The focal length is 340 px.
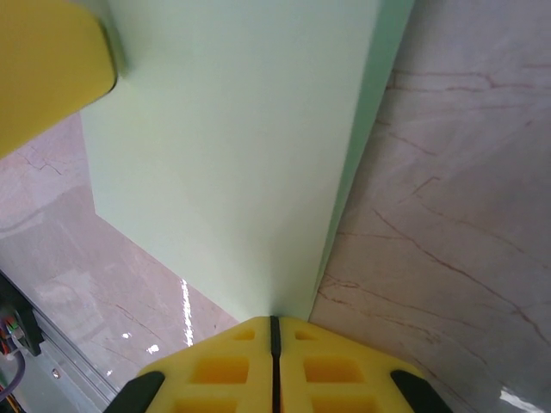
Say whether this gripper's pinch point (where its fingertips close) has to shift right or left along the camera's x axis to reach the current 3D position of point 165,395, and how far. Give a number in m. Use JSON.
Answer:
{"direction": "left", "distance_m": 0.019}

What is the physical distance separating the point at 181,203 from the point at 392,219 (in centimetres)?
5.9

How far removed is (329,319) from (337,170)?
38mm

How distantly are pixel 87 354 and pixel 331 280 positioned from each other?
22.7cm

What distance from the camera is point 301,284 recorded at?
8.0 cm

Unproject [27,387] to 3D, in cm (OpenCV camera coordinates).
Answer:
(-35.8, 26.4, 49.1)

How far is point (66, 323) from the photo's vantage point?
0.23 meters

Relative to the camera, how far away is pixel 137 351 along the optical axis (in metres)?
0.17

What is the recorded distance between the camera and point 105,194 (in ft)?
0.40

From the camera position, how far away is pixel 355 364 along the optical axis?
0.07m

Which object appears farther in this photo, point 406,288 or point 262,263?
point 262,263

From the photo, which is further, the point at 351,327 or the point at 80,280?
the point at 80,280

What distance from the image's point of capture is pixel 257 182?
0.07 metres

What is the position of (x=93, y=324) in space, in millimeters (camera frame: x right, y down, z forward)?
(-104, 69, 197)

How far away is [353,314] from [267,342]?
0.066 feet

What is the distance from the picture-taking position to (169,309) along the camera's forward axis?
0.424 ft

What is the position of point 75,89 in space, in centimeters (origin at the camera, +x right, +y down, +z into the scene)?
(-3.7, -2.2, 6.3)

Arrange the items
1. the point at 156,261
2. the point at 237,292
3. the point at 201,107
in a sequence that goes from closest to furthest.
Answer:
the point at 201,107
the point at 237,292
the point at 156,261

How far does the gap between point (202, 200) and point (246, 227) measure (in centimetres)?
1.5

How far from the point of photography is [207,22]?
0.07 metres

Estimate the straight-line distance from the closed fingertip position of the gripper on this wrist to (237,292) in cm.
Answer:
1.6

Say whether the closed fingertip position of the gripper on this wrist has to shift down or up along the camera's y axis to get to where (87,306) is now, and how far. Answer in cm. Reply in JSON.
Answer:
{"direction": "down", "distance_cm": 2.1}

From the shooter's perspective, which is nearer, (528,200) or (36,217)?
(528,200)

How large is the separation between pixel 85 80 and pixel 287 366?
67 millimetres

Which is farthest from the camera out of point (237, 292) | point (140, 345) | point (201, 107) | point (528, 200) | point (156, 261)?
point (140, 345)

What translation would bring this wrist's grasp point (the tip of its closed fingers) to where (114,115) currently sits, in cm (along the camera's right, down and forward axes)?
(-4.7, -6.2, 0.5)

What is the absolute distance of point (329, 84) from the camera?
0.06 meters
